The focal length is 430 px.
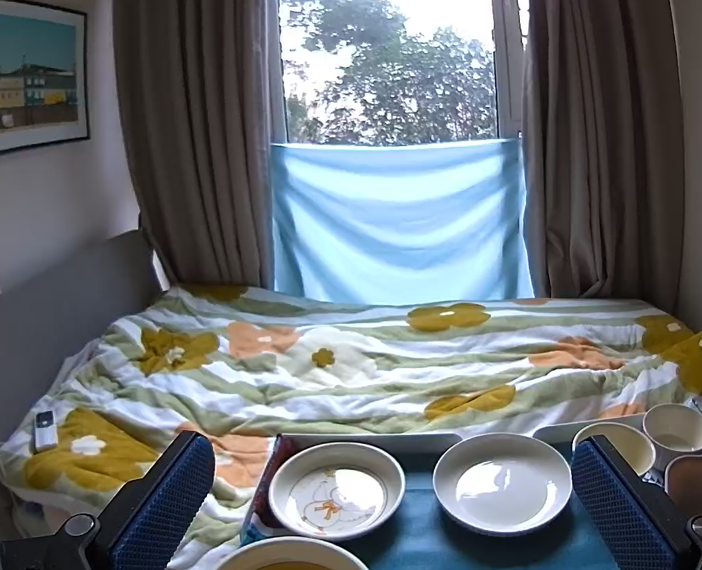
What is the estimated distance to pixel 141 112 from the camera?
160.6 centimetres

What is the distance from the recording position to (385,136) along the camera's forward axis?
5.670 feet

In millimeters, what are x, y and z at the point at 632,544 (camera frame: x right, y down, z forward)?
(62, 57, 66)

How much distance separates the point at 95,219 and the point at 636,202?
2.154 metres

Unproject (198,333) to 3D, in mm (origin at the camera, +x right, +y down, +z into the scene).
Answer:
(-526, 160, 1393)

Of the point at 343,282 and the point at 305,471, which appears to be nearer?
the point at 305,471

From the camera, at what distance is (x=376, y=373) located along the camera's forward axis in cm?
117.8

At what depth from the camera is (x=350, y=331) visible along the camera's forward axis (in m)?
1.364

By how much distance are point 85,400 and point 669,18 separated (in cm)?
252.2

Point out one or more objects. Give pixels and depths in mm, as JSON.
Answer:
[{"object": "white duck plate", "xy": [336, 491], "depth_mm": 543}, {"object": "flowered quilt", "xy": [395, 369], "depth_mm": 1186}, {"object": "plain white plate", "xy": [503, 484], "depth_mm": 509}, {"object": "remote", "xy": [45, 429], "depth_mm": 766}]

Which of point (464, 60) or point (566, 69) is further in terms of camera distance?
point (464, 60)

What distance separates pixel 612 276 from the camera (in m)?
1.480

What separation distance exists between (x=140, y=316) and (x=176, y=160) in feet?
2.260

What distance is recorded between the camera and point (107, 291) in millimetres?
1369

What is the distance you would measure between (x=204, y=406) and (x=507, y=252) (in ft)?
4.453

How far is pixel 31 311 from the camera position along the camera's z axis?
38.90 inches

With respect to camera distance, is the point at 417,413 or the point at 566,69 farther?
the point at 566,69

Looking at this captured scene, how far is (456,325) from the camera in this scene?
1.357 m
